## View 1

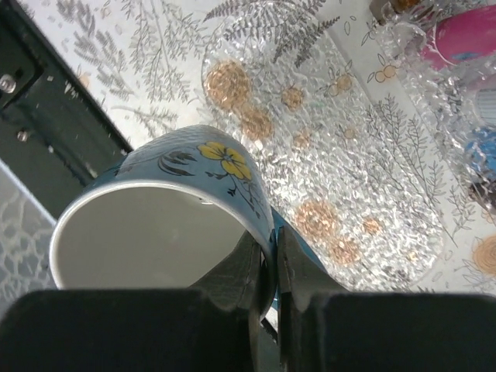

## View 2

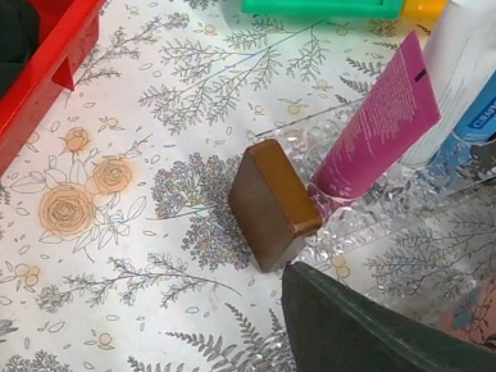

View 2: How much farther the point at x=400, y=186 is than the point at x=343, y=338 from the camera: 30.2 cm.
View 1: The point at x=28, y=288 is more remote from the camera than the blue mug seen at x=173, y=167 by 30.2 cm.
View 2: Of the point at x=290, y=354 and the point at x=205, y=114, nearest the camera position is the point at x=290, y=354.
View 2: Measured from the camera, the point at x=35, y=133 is 38.5 cm away.
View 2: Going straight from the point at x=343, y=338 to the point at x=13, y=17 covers 32.5 cm.
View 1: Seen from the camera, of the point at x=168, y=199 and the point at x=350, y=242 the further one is the point at x=350, y=242.
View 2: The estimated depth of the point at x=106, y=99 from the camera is 40.8 cm.
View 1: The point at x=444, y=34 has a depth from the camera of 18.2 cm.
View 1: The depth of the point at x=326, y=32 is 26.2 cm.
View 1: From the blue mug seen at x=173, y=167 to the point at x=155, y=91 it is 21.5 cm.
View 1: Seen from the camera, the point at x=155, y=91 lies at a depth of 30.9 cm.
